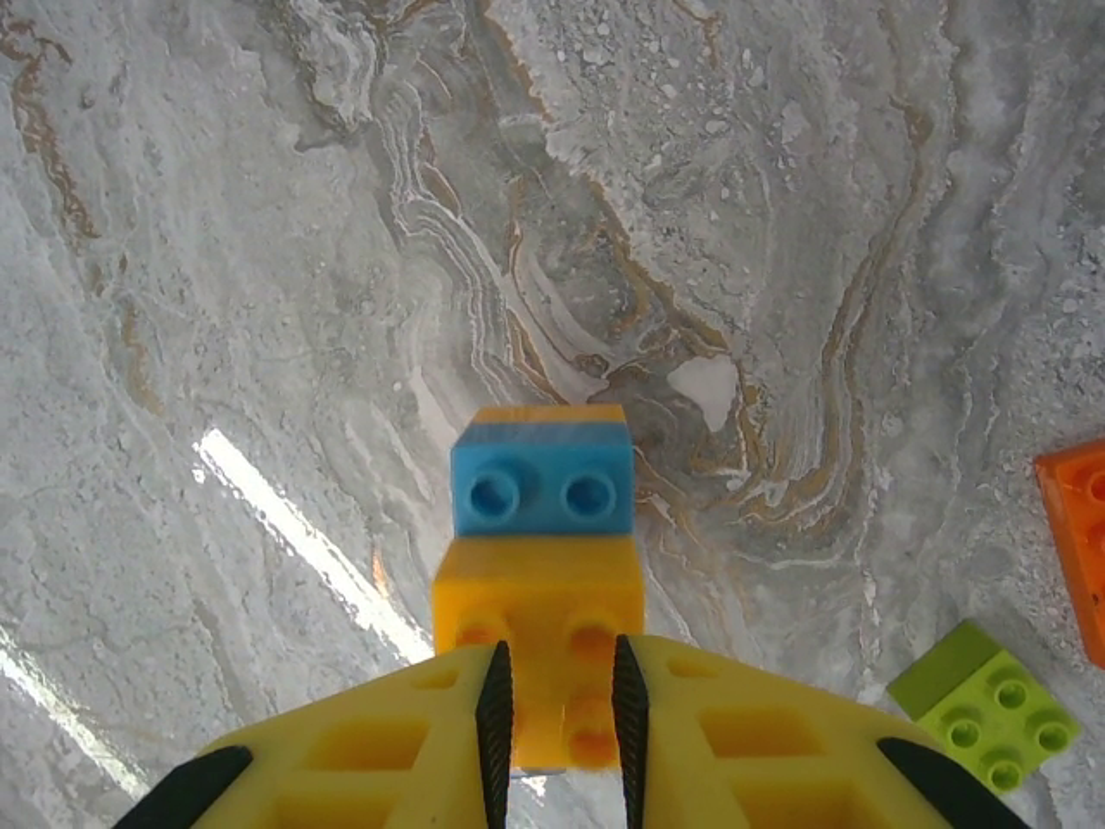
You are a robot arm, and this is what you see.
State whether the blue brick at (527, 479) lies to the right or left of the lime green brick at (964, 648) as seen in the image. left
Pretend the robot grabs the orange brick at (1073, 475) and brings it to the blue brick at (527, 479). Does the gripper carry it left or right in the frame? left
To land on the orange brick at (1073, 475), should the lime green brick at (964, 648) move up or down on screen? up
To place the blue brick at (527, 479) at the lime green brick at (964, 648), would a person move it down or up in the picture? down
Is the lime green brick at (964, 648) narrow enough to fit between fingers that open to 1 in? yes
